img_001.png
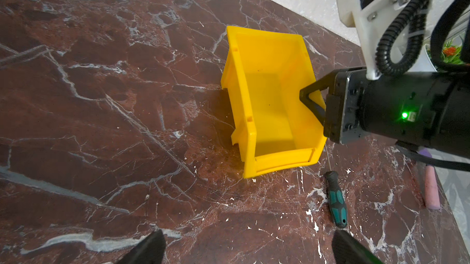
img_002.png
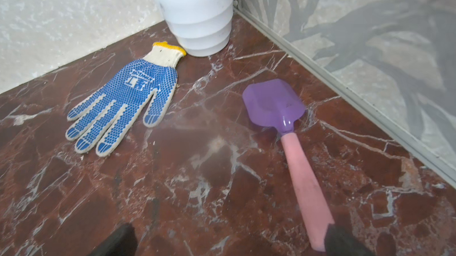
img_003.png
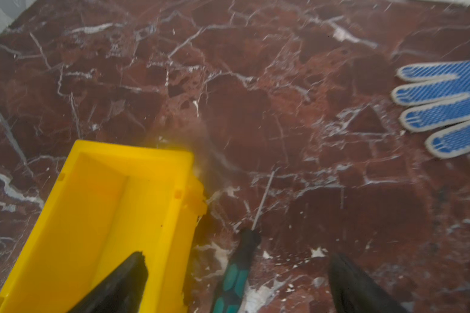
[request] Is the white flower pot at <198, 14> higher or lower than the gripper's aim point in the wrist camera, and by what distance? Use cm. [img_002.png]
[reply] Up 9.4 centimeters
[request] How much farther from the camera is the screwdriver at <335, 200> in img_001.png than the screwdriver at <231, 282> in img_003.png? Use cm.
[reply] 11.3 centimeters
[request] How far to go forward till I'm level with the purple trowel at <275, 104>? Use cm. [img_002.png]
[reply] Around 16.1 centimeters
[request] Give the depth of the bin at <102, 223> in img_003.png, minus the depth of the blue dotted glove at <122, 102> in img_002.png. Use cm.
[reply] -7.9 centimeters
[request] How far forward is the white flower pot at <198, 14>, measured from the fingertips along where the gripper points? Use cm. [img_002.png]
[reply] Around 24.6 centimeters
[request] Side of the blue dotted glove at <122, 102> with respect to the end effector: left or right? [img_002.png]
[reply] Left
